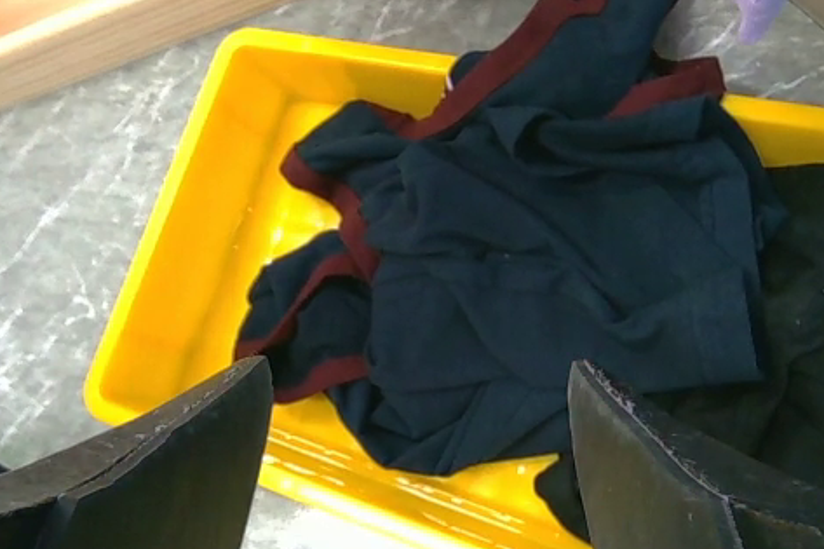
the yellow tray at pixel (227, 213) lateral side relative to the gripper	Left
